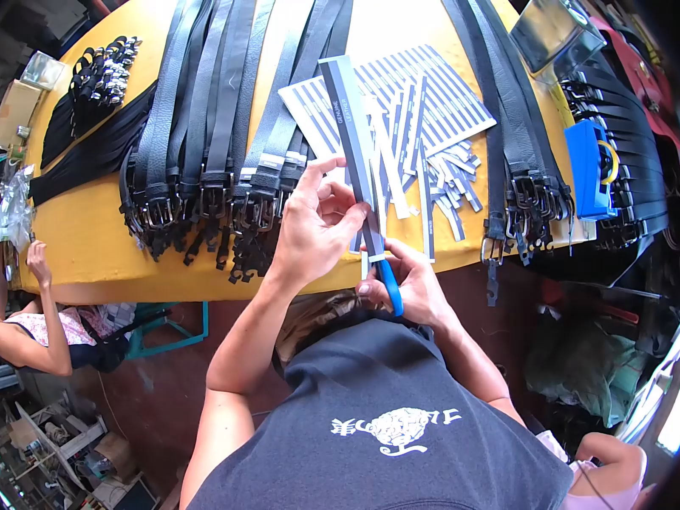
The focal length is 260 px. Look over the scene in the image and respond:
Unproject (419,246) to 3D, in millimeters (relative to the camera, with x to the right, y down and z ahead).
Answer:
(129, -15, 412)

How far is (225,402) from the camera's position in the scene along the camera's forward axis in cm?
26.6

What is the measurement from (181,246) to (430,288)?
1.453 feet

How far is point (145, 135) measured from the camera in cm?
35.7

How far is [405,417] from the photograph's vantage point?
8.42 inches

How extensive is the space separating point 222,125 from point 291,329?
44.0 cm

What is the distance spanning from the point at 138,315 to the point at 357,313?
0.858 meters

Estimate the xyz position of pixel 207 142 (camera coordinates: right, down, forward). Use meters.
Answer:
(-0.234, -0.204, 0.396)

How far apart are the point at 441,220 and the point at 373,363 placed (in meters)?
0.250

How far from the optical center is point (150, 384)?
1.303 metres

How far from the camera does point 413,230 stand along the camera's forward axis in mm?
412

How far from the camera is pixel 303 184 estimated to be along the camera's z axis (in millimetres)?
230

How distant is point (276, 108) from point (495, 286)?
477mm

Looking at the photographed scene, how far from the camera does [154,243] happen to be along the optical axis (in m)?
0.421

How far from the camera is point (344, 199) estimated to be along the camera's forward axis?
269mm

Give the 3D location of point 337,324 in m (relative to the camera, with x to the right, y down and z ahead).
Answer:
(-0.004, 0.145, 0.532)

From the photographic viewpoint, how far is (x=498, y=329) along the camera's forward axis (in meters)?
1.488

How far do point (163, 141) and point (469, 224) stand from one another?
55.9 centimetres

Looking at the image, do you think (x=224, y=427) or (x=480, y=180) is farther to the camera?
(x=480, y=180)

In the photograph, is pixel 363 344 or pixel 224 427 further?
pixel 363 344
